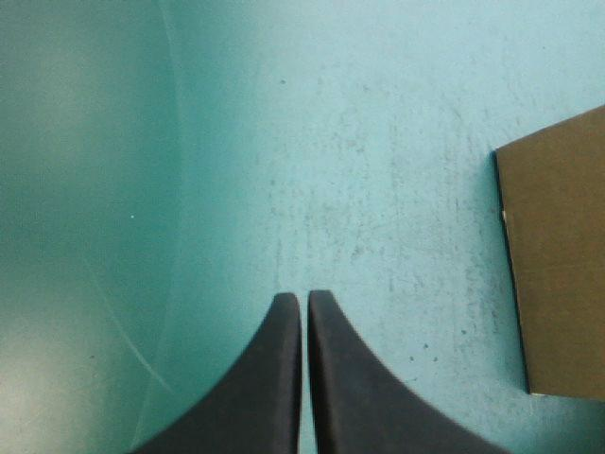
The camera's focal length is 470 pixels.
**Question:** More than 20 cm between the camera and the point at (255, 380)?
**Answer:** no

**Question:** More than 3 cm between the camera and the point at (442, 435)?
**Answer:** yes

**Question:** More than 8 cm between the camera and the point at (420, 427)?
**Answer:** no

**Question:** More than 6 cm between the camera and the point at (284, 380)?
**Answer:** yes

**Question:** More than 10 cm between the camera and the point at (273, 360)?
**Answer:** no

**Question:** More than 3 cm between the camera and the point at (385, 397)?
**Answer:** yes

**Question:** From this vantage point, how far off is the point at (365, 436)?
**Answer:** 6.1 cm

**Question:** What distance is there between the point at (273, 360) and the point at (420, 427)?
**Answer:** 2.9 cm

